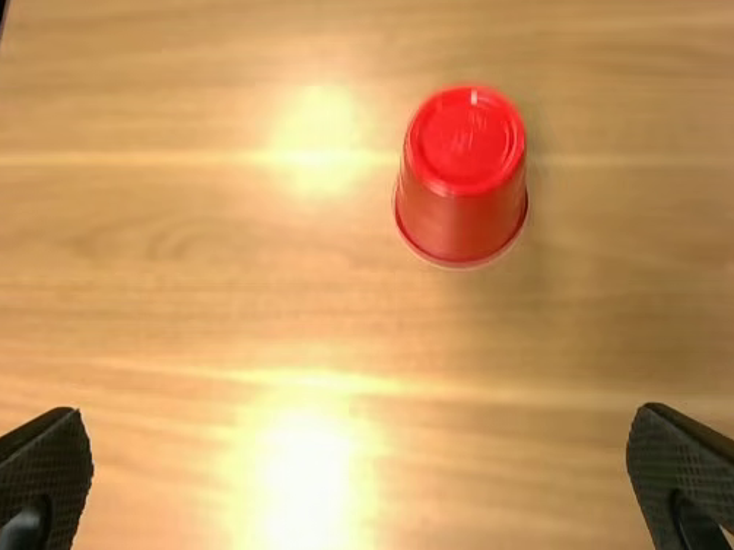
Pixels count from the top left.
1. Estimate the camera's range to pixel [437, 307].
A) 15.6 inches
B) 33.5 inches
A) 15.6 inches
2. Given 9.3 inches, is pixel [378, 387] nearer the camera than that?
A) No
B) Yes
A) No
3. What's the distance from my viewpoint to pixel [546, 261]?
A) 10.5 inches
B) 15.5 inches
B) 15.5 inches
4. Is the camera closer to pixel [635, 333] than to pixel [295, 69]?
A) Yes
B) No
A) Yes
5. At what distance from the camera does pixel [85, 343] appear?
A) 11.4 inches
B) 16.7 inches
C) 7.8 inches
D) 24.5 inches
B) 16.7 inches
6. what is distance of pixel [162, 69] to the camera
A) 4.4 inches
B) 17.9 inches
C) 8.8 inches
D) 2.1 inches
B) 17.9 inches
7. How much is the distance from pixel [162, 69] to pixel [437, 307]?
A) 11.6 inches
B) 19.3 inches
A) 11.6 inches
